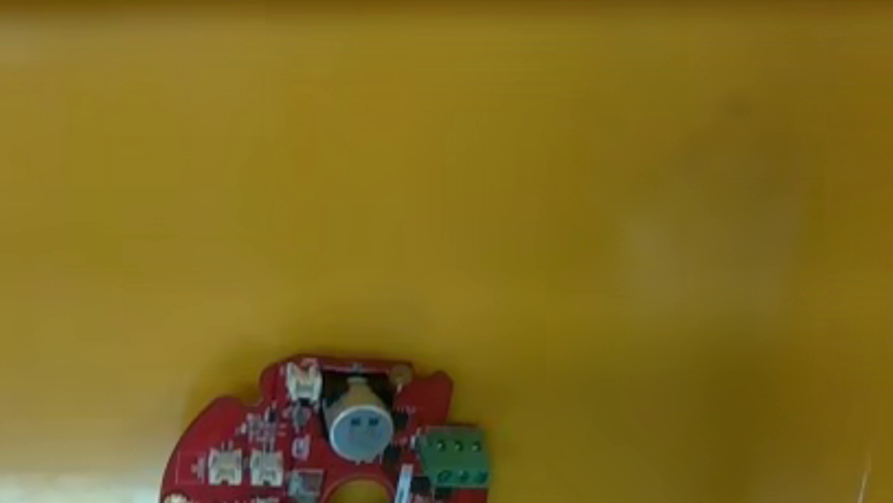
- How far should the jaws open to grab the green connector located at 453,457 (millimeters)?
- 18 millimeters
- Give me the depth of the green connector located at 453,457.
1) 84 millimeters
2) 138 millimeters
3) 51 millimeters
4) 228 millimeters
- 4)
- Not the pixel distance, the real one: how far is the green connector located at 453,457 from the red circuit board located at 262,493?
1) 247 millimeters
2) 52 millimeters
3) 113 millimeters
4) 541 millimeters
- 2)
